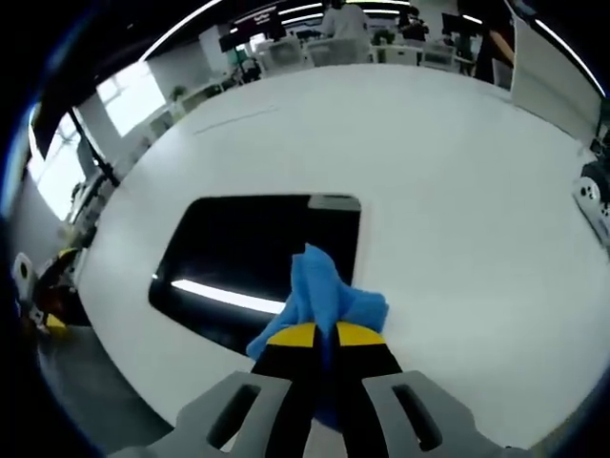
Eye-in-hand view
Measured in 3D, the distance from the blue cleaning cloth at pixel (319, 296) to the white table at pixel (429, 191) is 16 centimeters.
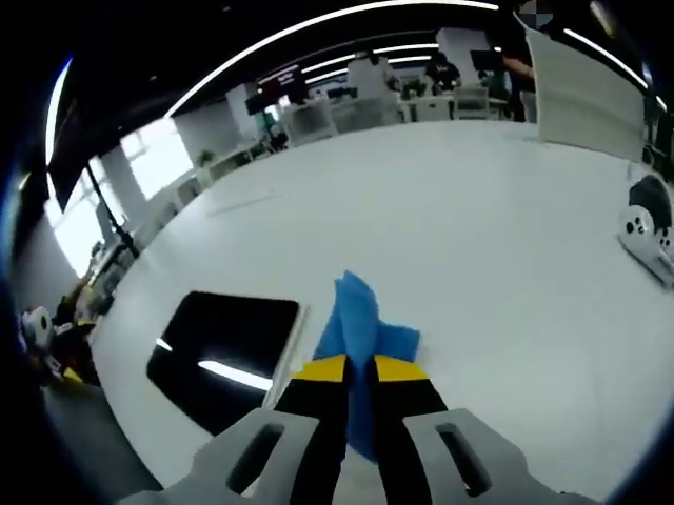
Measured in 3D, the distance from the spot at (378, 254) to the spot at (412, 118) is 272 centimeters.
